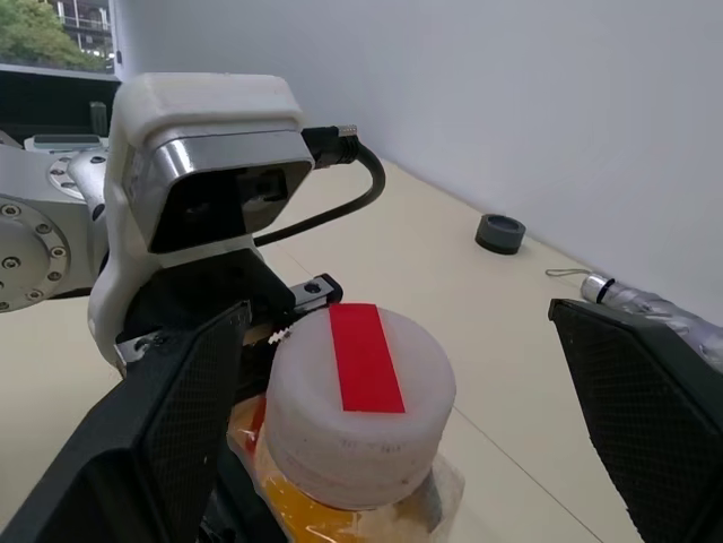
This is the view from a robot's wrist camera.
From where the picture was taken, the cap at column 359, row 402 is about 8.8 cm away.
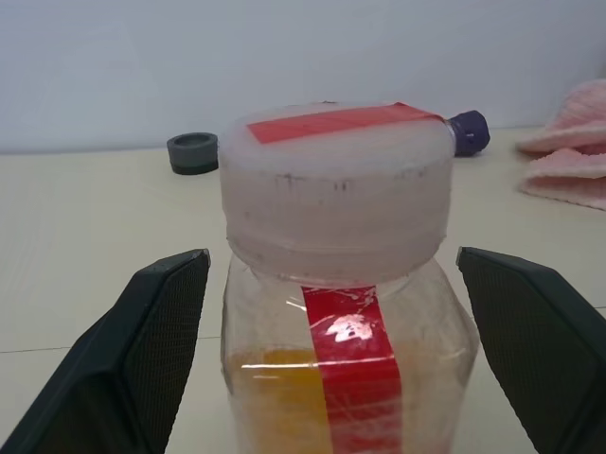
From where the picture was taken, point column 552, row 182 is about 38.4 cm away.
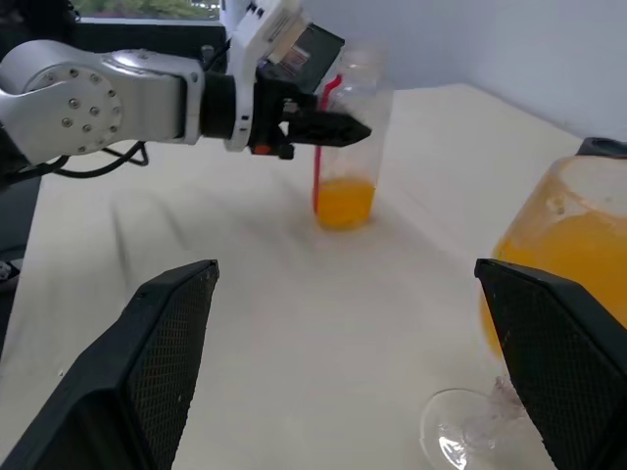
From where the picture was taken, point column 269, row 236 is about 38.4 cm away.
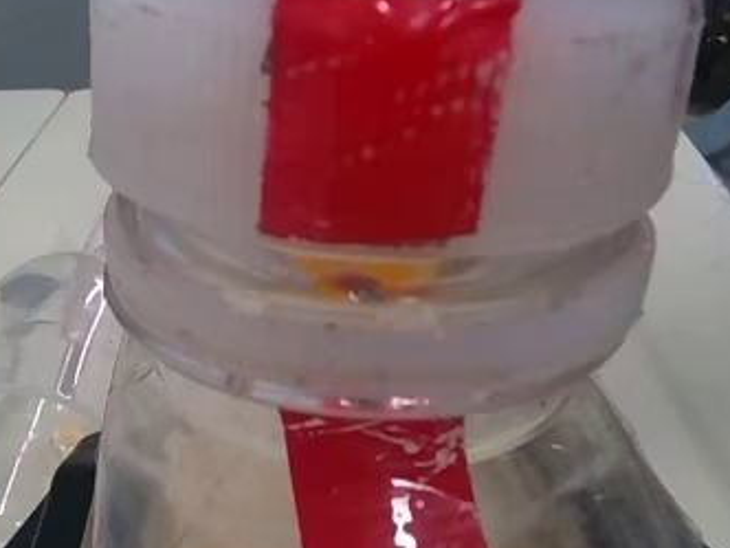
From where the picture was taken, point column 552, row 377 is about 6.2 cm away.
